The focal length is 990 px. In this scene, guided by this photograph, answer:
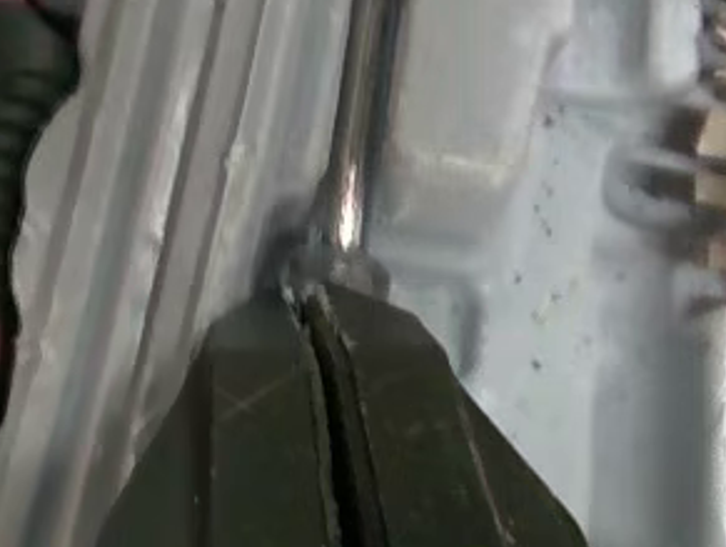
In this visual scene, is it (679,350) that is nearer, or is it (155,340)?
(155,340)

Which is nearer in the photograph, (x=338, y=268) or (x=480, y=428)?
(x=480, y=428)

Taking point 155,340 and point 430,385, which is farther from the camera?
point 155,340

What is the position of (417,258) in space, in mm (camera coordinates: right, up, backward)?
(6, 2, -120)

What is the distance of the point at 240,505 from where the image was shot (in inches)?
2.50

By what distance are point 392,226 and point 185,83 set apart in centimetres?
3.0

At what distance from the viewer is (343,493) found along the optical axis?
0.069 meters

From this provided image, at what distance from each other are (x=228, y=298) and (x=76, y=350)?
0.68 inches

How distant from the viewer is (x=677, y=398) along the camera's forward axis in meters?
0.124

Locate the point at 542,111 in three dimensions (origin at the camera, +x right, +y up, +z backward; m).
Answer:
(0.022, 0.021, -0.129)

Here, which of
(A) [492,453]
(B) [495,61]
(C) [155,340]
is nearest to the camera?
(A) [492,453]

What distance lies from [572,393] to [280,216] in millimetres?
41

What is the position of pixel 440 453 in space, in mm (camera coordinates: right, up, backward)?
(5, -12, -70)

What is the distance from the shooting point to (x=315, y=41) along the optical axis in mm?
119

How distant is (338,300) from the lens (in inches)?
3.65

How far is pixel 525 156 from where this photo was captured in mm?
123

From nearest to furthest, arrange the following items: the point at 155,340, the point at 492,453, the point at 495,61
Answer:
1. the point at 492,453
2. the point at 155,340
3. the point at 495,61

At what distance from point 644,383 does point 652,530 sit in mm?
17

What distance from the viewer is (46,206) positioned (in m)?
0.106

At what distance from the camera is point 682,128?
0.440 feet

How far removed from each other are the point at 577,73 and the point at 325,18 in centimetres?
3.4

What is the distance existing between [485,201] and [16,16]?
60mm

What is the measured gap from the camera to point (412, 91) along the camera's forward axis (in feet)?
0.400
